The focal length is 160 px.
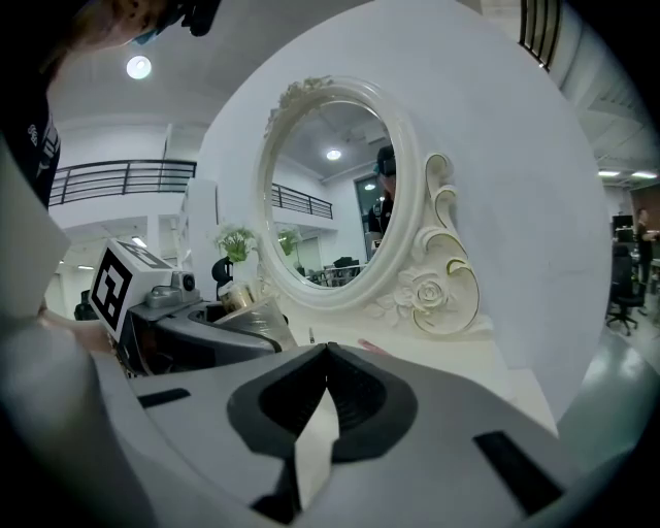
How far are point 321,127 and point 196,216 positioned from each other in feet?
4.13

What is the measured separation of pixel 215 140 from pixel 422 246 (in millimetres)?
2180

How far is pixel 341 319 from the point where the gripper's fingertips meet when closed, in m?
0.26

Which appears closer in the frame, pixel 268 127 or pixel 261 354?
pixel 261 354

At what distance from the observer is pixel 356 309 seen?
331 mm

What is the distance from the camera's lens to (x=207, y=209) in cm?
109.5

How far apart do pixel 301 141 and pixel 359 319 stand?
1.753ft

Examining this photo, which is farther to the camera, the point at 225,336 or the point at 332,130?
the point at 332,130

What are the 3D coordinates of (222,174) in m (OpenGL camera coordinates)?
(-0.864, 0.745, -1.005)

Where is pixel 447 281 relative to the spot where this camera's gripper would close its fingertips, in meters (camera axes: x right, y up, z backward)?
(0.199, 0.030, -0.114)

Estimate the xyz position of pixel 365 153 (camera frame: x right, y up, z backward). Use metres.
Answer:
(0.082, 0.259, -0.304)

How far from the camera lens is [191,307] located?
12.0cm

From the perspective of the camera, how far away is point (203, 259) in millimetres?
1059

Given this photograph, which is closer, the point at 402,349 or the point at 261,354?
the point at 261,354

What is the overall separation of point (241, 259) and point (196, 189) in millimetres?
1176

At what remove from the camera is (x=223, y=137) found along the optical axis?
3.287 feet

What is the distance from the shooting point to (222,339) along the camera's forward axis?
82 mm

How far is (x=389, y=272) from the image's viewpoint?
10.64 inches

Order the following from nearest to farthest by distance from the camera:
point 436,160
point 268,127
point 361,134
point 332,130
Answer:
point 436,160 < point 361,134 < point 332,130 < point 268,127

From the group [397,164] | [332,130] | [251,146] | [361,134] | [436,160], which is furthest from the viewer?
[251,146]

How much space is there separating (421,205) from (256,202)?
503mm

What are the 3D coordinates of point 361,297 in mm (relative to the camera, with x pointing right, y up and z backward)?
(65, -62, -309)

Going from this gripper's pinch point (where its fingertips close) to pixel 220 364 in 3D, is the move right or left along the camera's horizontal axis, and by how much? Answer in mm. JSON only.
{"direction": "left", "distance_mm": 65}

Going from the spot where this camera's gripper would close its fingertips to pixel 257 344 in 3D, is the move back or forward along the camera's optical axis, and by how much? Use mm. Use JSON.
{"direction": "back", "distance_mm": 19}

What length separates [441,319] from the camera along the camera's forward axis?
0.23m

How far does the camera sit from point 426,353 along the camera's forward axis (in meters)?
0.22

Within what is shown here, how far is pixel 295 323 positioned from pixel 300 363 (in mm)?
391
